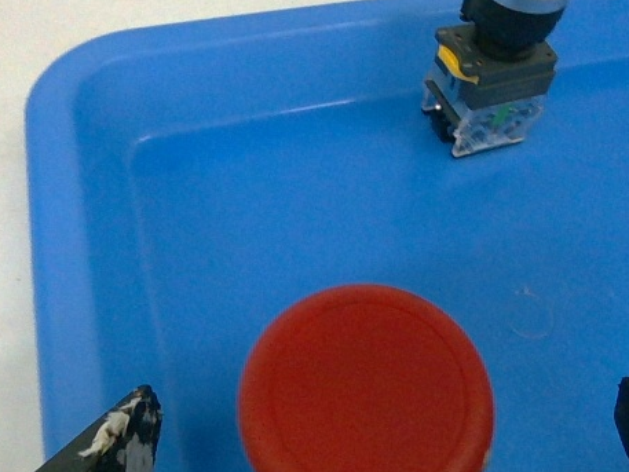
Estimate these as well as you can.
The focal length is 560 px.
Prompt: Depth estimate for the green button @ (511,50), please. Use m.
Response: Close to 0.179 m.

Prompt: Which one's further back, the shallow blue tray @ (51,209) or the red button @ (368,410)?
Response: Probably the shallow blue tray.

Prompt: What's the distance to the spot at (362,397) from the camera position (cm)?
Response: Maybe 7.9 cm.

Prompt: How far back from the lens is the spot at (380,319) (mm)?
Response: Depth: 85 mm.

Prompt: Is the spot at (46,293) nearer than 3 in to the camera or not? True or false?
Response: False.

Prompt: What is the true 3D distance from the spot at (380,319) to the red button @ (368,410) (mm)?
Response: Around 15 mm.

